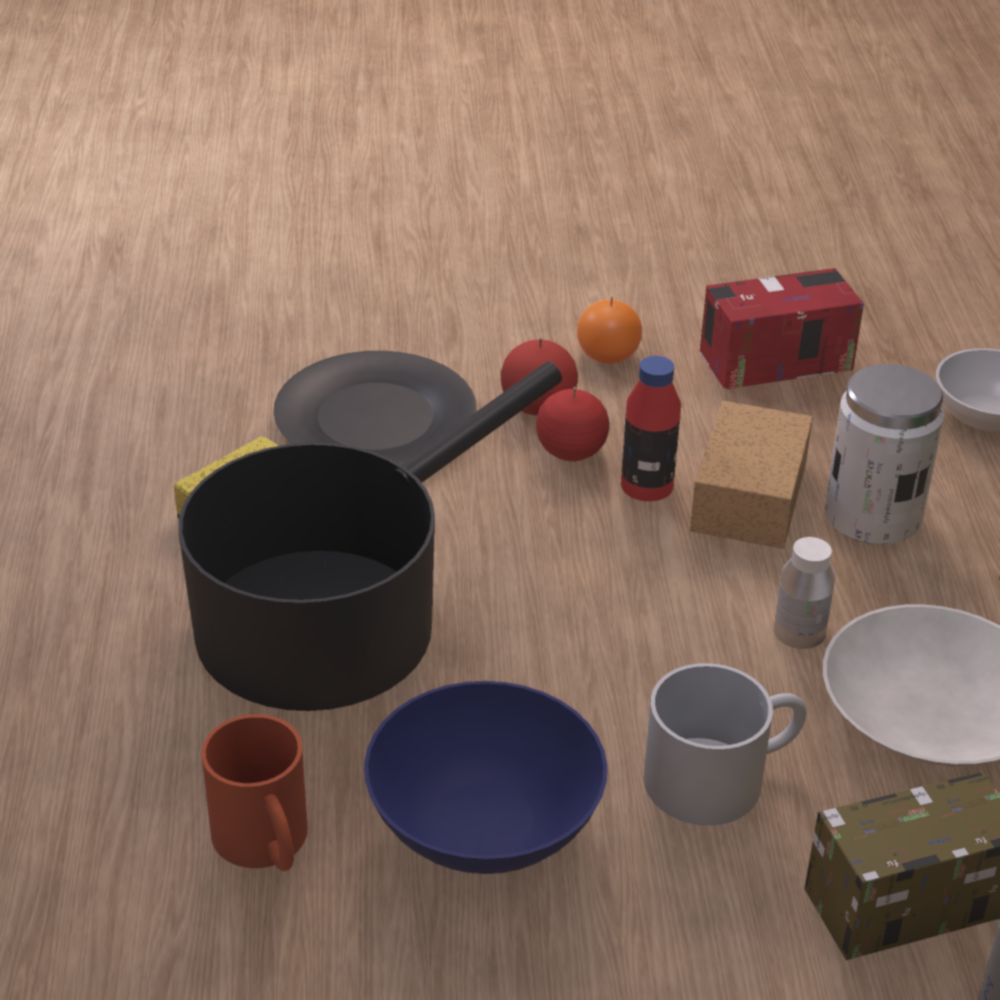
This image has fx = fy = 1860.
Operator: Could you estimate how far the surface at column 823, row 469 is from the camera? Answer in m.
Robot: 1.71 metres
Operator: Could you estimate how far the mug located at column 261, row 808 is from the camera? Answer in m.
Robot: 1.28 metres
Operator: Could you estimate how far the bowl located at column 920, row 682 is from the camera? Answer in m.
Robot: 1.48 metres
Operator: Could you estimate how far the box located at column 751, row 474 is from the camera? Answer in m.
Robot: 1.60 metres
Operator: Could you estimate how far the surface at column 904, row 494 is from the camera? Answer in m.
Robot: 1.58 metres
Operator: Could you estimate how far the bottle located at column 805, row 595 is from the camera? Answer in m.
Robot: 1.48 metres
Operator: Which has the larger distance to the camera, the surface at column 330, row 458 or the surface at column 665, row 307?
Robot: The surface at column 665, row 307
